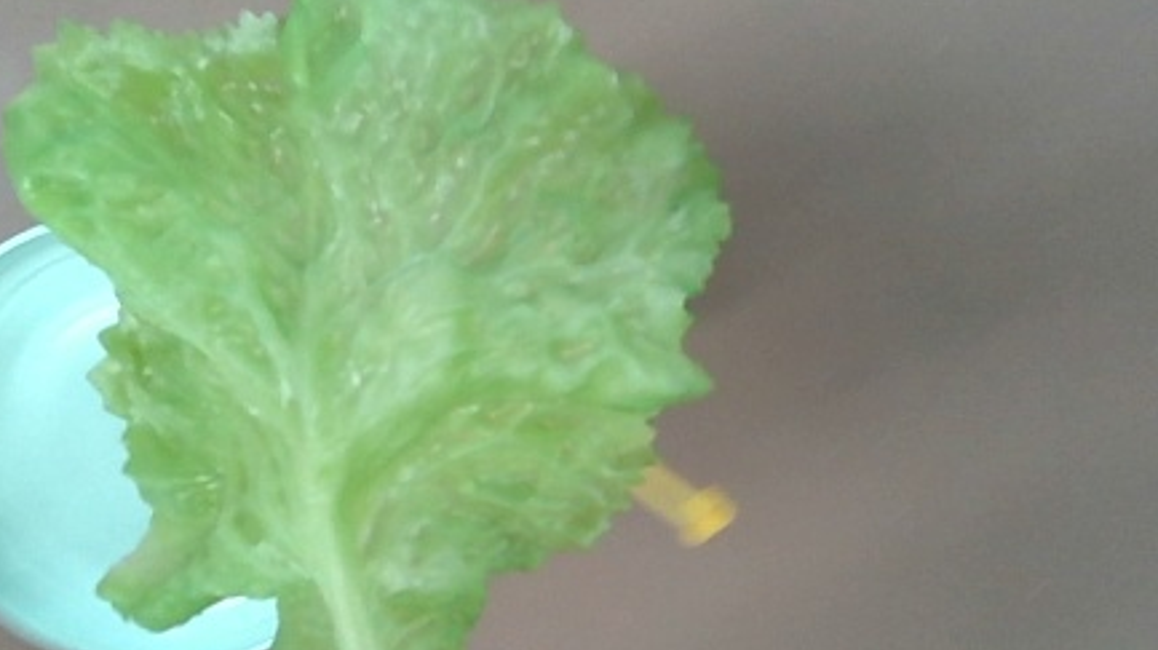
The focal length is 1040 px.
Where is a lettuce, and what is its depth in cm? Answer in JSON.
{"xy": [407, 239], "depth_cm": 15.3}
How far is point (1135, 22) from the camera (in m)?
0.400
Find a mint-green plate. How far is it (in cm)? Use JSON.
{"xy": [9, 453], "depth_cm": 44.1}
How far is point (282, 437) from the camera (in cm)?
15.2
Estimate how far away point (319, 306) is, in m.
0.151
